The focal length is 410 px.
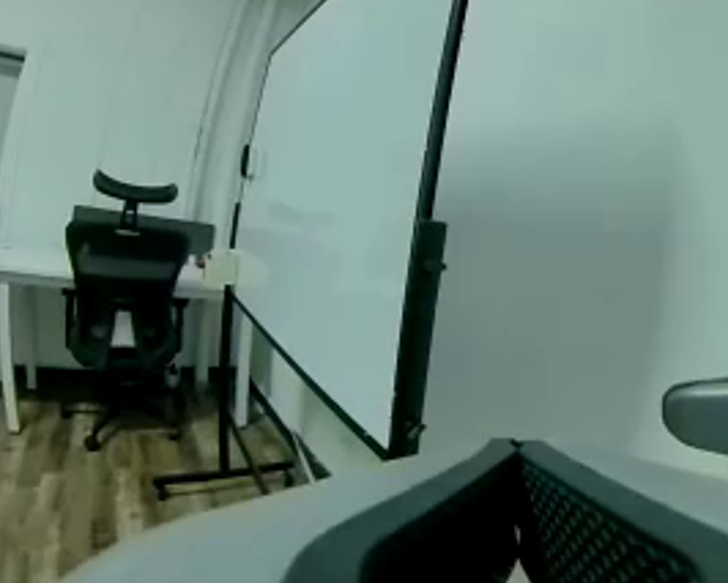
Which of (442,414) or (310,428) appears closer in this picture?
(442,414)

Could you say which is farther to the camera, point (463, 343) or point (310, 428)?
point (310, 428)

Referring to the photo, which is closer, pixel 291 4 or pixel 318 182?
pixel 318 182

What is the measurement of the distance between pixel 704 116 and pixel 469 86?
0.748 meters

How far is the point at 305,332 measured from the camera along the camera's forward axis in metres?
0.855

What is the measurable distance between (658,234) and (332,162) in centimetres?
64.0

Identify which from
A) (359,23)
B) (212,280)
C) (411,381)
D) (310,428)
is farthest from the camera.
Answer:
(310,428)

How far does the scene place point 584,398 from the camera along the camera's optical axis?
767mm

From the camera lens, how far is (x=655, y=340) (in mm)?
630

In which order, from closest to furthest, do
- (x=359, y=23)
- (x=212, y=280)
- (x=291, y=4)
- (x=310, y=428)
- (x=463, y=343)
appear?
(x=359, y=23) → (x=463, y=343) → (x=212, y=280) → (x=310, y=428) → (x=291, y=4)

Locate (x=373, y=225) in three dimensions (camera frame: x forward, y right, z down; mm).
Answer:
(619, 12, -97)

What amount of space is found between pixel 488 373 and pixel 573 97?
0.721 meters

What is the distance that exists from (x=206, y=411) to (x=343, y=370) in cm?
205.3

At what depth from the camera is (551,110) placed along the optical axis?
2.816 ft

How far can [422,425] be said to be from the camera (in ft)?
1.698

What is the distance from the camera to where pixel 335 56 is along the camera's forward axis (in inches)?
33.82

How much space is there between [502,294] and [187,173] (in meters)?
2.254

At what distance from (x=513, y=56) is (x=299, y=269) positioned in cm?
80.4

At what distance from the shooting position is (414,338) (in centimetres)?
50.4

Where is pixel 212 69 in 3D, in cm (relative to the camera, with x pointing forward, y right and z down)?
(254.0, -104.9, -136.4)

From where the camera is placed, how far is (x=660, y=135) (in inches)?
24.24

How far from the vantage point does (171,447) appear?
2.030 metres

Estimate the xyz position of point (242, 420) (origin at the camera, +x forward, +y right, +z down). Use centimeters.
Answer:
(231.5, -66.8, 68.4)
